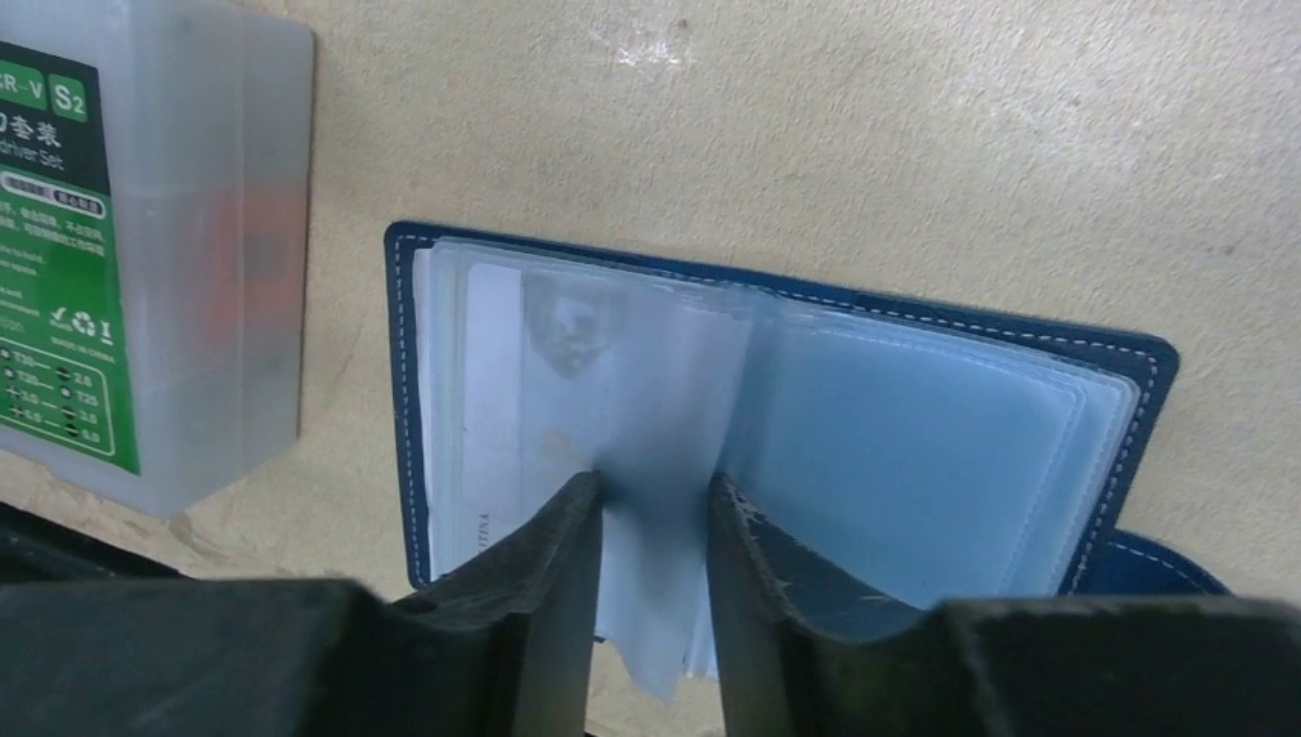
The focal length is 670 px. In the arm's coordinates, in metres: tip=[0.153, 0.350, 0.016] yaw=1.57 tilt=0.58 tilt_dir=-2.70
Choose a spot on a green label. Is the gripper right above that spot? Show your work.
Green label: at (65, 375)
Going straight down, the gripper lands at: (654, 495)
Error right in the image ≈ -0.113 m
Error up in the image ≈ 0.029 m
Image right, in the arm's axes = (cos(yaw), sin(yaw)) = (cos(1.57), sin(1.57)) = (0.001, 1.000)
Image up, in the arm's axes = (-sin(yaw), cos(yaw)) = (-1.000, 0.001)
Move = error right × image right + error up × image up = -0.113 × (0.001, 1.000) + 0.029 × (-1.000, 0.001) = (-0.029, -0.113) m
Target = tip + move = (0.153, 0.350) + (-0.029, -0.113) = (0.124, 0.237) m
Distance to move = √((-0.029)² + (-0.113)²) = 0.117 m
Lined up (within 0.02 m)? 0.117 ≥ 0.02, so no
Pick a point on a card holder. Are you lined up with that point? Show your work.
Card holder: at (928, 429)
Going straight down, the gripper lands at: (654, 495)
Error right in the image ≈ 0.056 m
Error up in the image ≈ 0.020 m
Image right, in the arm's axes = (cos(yaw), sin(yaw)) = (cos(1.57), sin(1.57)) = (0.001, 1.000)
Image up, in the arm's axes = (-sin(yaw), cos(yaw)) = (-1.000, 0.001)
Move = error right × image right + error up × image up = 0.056 × (0.001, 1.000) + 0.020 × (-1.000, 0.001) = (-0.020, 0.056) m
Target = tip + move = (0.153, 0.350) + (-0.020, 0.056) = (0.133, 0.406) m
Distance to move = √((-0.020)² + 0.056²) = 0.059 m
Lined up (within 0.02 m)? 0.059 ≥ 0.02, so no
